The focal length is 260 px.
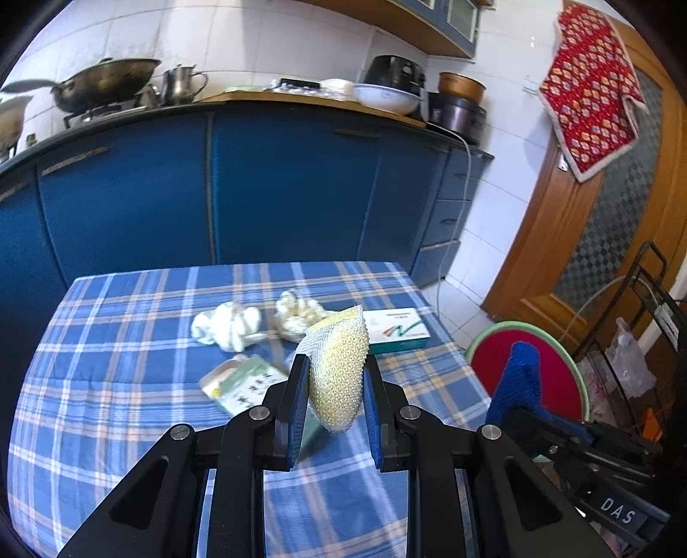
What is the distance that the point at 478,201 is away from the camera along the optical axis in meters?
1.186

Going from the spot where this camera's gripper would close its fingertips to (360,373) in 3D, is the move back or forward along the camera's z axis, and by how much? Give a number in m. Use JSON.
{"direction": "back", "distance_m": 0.023}

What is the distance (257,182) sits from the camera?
0.529 m

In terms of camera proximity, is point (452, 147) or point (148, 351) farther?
point (452, 147)

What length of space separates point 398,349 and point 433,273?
1.170 metres

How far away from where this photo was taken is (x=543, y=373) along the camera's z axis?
1.206 ft

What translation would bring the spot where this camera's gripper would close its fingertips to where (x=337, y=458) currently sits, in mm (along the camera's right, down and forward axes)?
(0, 99, 54)

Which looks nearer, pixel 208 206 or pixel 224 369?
pixel 224 369

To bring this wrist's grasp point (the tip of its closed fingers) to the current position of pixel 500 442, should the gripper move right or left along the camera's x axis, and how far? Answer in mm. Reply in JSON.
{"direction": "right", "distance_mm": 47}

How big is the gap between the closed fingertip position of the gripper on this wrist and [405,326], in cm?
17.9

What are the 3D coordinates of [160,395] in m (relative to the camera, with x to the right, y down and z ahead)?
(-0.166, 0.096, 0.195)

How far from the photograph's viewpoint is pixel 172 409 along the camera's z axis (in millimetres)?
188

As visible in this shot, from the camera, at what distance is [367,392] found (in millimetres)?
95

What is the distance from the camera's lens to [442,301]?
4.394 ft

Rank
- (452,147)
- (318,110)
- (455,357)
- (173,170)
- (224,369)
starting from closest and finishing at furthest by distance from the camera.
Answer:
1. (224,369)
2. (455,357)
3. (173,170)
4. (318,110)
5. (452,147)

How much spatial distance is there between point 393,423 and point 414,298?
31.3 centimetres

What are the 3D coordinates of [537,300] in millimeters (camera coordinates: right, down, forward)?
(973, 35, 1025)

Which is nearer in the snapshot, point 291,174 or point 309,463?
point 309,463

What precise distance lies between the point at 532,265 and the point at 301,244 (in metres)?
1.055

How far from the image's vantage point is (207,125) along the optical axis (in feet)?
1.274

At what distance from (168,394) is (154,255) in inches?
15.87

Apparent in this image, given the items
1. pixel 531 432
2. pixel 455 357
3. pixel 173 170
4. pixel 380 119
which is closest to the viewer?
pixel 531 432

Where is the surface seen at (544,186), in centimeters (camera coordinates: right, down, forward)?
(91.5, -47.1, 83.8)

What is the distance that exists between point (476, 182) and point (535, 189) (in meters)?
0.318

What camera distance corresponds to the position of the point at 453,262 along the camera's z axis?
4.715ft

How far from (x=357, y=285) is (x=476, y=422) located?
0.239 meters

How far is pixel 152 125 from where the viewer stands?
31.6 cm
